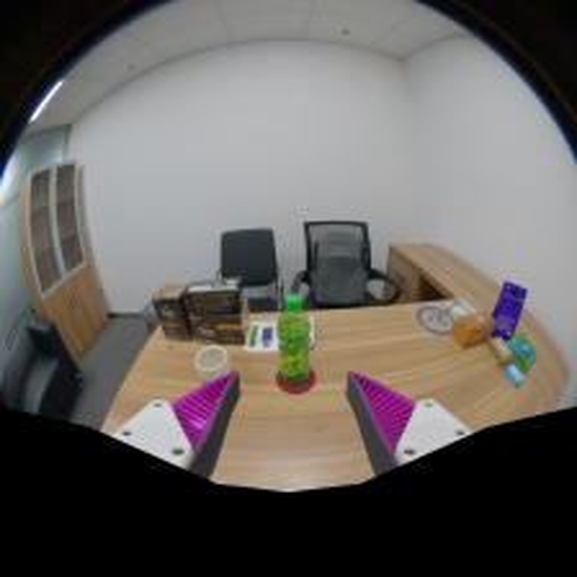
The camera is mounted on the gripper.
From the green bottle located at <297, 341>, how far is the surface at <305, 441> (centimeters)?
About 19.2 centimeters.
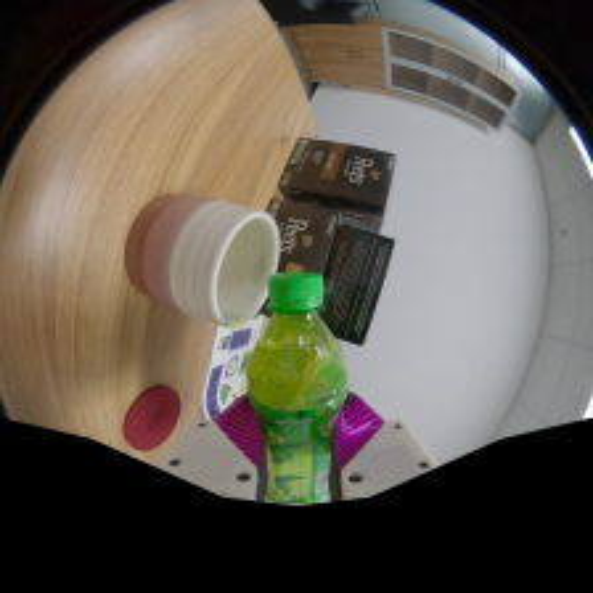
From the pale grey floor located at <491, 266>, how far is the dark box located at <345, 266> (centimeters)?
About 157.1 centimeters.
